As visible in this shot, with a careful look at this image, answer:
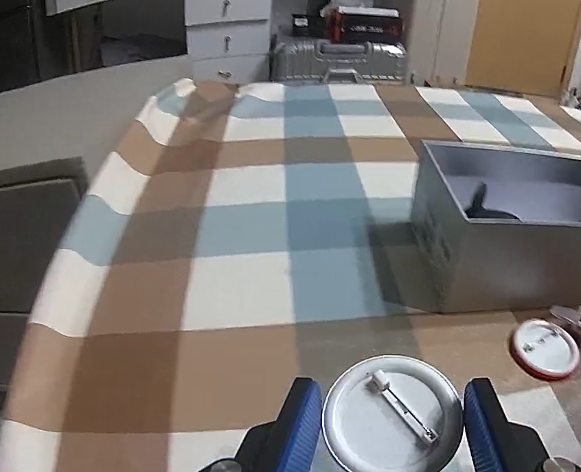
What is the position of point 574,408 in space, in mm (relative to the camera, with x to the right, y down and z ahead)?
(140, 86, 165)

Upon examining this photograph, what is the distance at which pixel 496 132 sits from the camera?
45.8 cm

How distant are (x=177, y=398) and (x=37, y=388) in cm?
8.6

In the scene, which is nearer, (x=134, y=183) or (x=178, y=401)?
(x=178, y=401)

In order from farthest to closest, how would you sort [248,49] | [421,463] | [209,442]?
[248,49] → [209,442] → [421,463]

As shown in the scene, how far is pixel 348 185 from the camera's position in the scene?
348 mm

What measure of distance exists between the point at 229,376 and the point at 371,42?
143.8 centimetres

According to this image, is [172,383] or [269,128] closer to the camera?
[172,383]

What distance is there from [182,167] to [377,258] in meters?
0.214

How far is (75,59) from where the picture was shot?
1.656 meters

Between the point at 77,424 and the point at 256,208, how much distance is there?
20.0 cm

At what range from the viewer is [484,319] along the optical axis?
22.0 centimetres

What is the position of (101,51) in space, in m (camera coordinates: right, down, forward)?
(-0.909, -0.845, 1.683)

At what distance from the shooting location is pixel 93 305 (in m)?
0.247

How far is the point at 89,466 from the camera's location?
16.0cm

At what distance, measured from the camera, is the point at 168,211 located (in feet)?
1.071

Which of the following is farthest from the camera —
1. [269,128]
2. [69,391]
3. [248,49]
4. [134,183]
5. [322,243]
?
[248,49]

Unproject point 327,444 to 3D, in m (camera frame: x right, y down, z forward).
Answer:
(0.009, 0.060, 0.113)

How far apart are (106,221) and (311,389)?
257 millimetres

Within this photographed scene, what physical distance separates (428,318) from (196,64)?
1668 millimetres

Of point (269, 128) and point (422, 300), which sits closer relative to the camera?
point (422, 300)

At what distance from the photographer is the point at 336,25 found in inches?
53.13

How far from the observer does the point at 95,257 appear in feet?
0.916
